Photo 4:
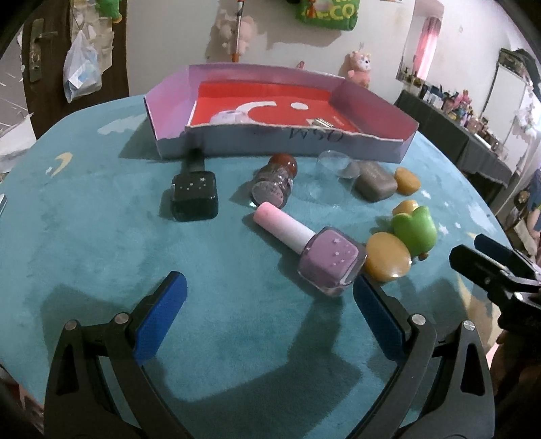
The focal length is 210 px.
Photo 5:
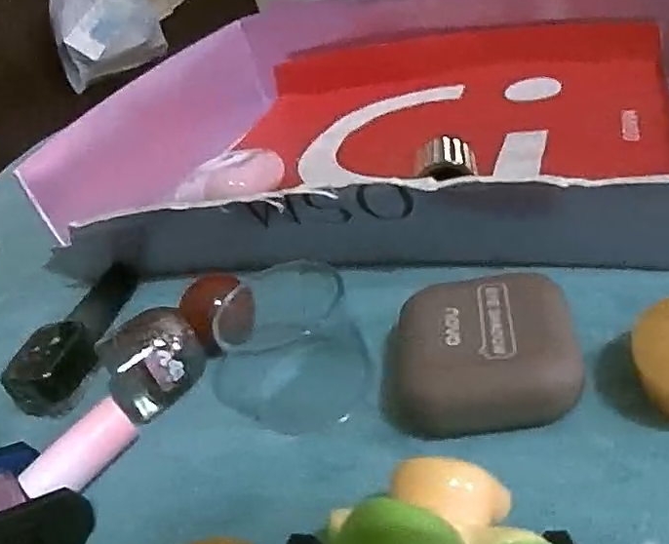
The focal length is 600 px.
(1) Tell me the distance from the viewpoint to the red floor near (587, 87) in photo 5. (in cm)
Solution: 30.5
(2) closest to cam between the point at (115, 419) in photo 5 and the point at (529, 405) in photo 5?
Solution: point at (529, 405) in photo 5
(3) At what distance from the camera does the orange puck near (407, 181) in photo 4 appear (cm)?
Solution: 19.6
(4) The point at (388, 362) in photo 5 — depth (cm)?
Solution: 17.8
